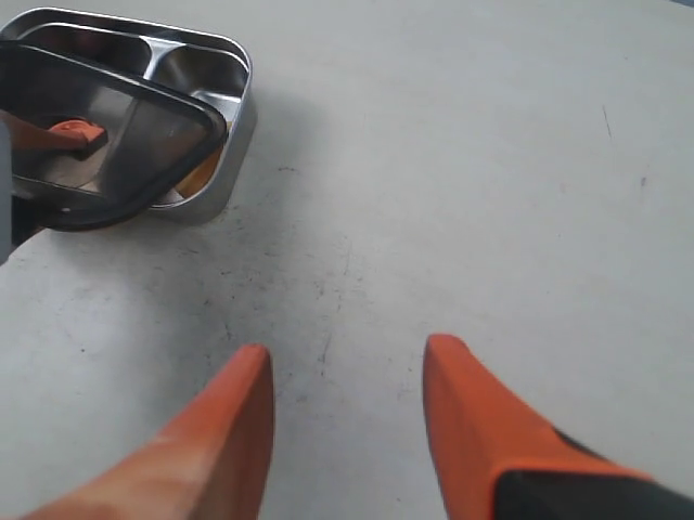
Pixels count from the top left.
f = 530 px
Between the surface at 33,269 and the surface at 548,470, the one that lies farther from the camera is the surface at 33,269.
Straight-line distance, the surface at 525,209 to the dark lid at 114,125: 30.2 cm.
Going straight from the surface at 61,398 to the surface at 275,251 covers 18.3 cm.
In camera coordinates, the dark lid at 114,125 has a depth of 37.1 cm.
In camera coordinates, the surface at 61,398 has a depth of 38.4 cm.
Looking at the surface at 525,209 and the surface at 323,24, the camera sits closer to the surface at 525,209.
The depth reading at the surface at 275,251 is 40.8 cm.
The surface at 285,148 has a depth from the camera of 43.9 cm.
